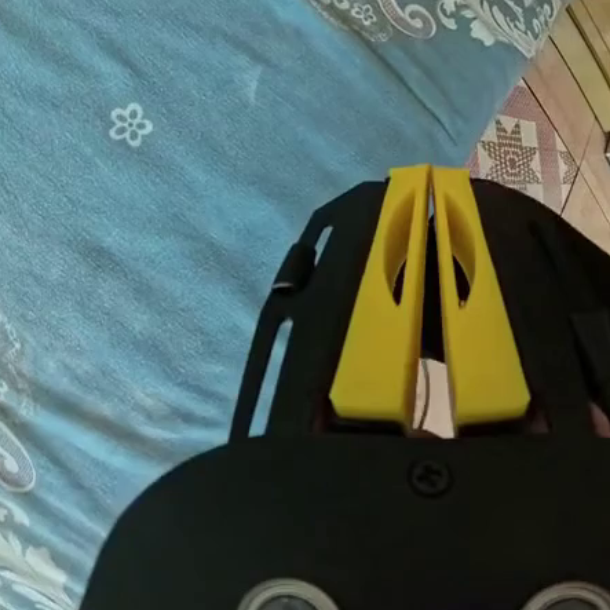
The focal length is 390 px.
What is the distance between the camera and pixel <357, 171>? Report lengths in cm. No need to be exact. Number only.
45
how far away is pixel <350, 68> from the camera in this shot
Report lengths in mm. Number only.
432
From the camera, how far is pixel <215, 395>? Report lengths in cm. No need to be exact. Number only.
39
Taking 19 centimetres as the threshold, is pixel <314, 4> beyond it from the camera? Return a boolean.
true
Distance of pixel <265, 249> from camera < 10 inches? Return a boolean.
false
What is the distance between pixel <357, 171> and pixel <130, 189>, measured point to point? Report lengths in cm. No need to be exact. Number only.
26
